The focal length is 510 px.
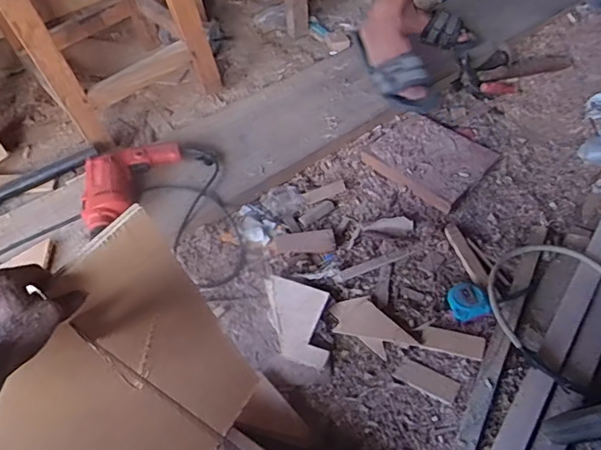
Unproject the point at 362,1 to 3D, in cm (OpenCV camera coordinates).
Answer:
(20.1, -72.7, 165.4)

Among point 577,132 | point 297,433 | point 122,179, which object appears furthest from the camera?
point 577,132

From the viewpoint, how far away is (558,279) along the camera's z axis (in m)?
0.88

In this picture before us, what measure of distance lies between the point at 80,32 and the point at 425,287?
1.12m

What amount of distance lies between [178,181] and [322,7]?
92.4 cm

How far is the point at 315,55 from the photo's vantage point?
4.818ft

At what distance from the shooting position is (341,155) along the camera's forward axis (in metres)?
1.12

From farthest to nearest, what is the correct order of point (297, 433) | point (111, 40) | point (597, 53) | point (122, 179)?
point (111, 40) > point (597, 53) > point (122, 179) > point (297, 433)

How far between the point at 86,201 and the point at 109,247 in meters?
0.51

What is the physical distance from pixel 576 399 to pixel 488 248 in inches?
12.08

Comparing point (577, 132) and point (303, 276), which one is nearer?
point (303, 276)

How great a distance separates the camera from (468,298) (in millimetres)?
845

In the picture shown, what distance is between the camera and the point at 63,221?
102.5 cm

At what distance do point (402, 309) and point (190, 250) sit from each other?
409mm

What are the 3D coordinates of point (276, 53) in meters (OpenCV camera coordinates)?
(-0.067, -0.495, 1.475)

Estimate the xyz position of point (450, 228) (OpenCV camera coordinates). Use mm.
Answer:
(287, 7, 972)

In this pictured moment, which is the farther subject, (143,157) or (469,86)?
(469,86)

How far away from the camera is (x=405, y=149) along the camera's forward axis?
3.609 ft

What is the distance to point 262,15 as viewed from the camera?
5.222ft

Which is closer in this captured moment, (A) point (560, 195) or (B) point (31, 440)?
(B) point (31, 440)

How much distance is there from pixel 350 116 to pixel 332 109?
0.06 m

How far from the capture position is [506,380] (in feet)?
2.50

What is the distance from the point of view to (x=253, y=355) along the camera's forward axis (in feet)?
2.72
